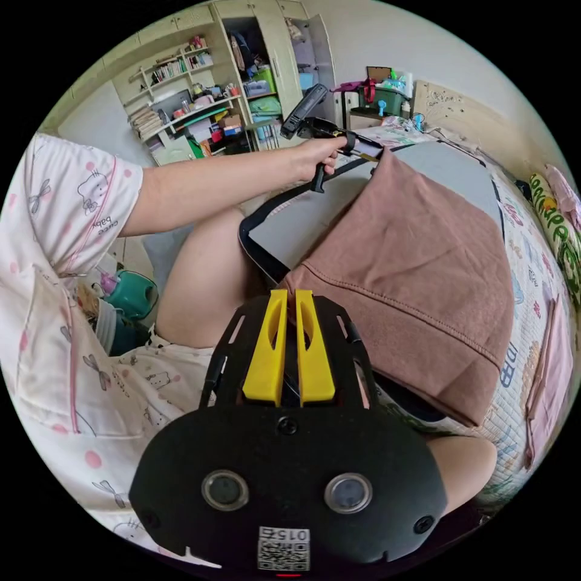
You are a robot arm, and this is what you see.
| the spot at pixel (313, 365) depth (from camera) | 70 millimeters. |
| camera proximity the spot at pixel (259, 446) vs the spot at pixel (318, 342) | The spot at pixel (259, 446). |
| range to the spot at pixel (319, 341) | 80 millimeters. |
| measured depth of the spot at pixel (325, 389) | 60 millimeters. |
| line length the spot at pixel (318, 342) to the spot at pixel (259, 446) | 52 millimeters. |
